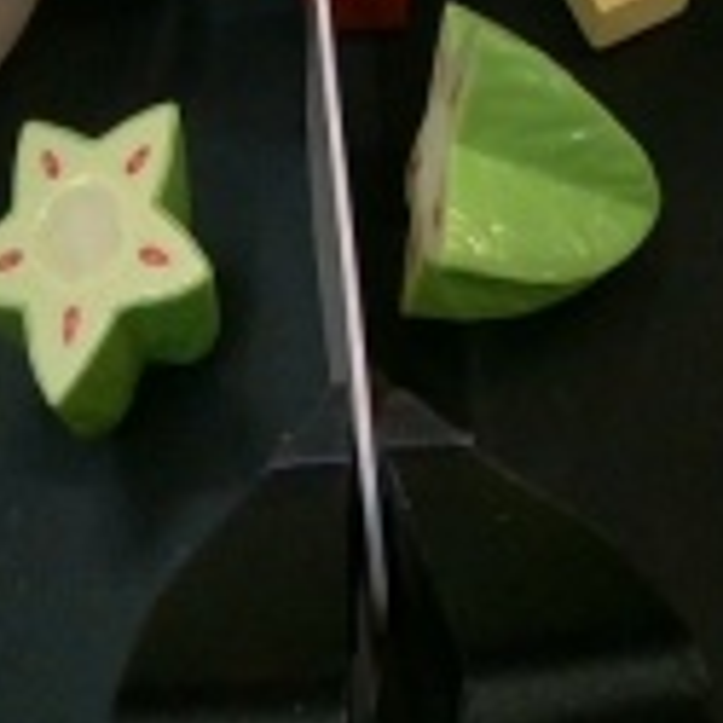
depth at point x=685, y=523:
15.7cm.
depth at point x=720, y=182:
18.2cm.
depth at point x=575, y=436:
16.3cm.
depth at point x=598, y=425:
16.4cm.
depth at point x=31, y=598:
16.3cm.
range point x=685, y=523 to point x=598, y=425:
1.9cm.
